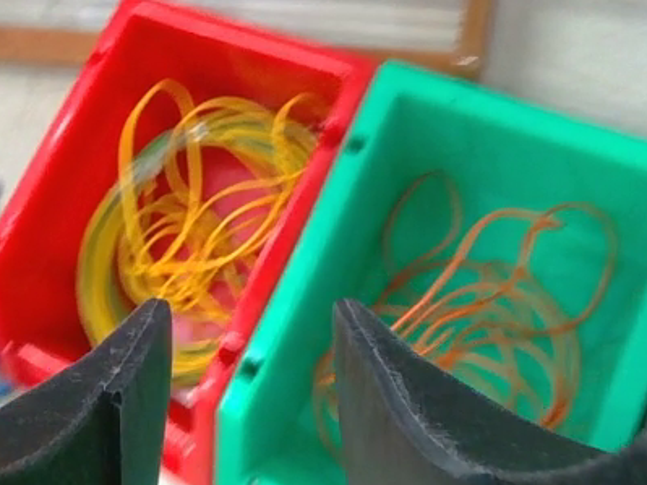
Question: Find how much deeper point (548, 279) is than point (604, 396) in this image.
Answer: 3.1in, approximately.

Question: Find how much deeper point (644, 5) is than point (591, 172) in this image.
Answer: 3.3in, approximately.

Question: Depth-wise, point (628, 369) or point (198, 151): which comes first?
Answer: Point (628, 369).

Question: Determine the distance from point (644, 5) to point (198, 151).
Answer: About 8.6in, straight-line.

Question: What's the z-distance of point (312, 281) from the camera?
Answer: It's 9.8in away.

Question: Based on this photo, what's the distance between point (628, 369) and point (591, 172)?
Answer: The distance is about 2.7in.

